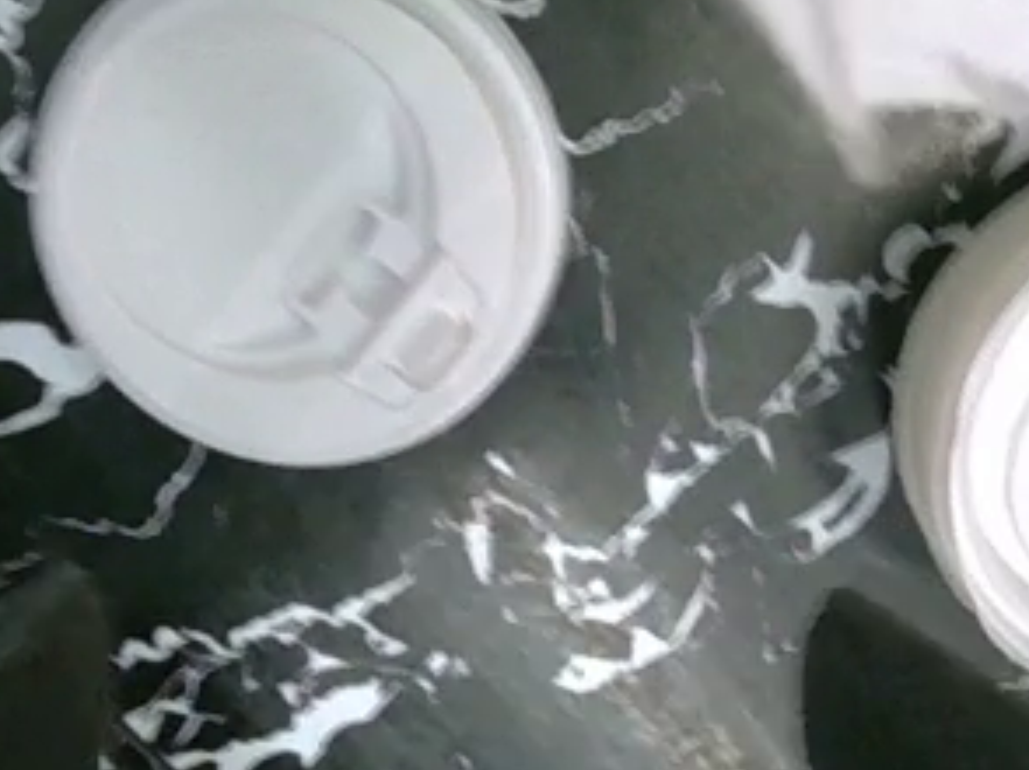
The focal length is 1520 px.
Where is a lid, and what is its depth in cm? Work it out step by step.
Position in the image: (299, 138)
Edges: (36, 197), (565, 197)
Size in pixels = 565 - 36 = 529 px
True size ≈ 8.7 cm
Distance = focal length * true size / size in pixels = 1520 * 8.7 / 529 = 25.0 cm
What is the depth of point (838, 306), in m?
0.27
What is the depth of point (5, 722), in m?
0.11
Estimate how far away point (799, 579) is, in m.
0.29
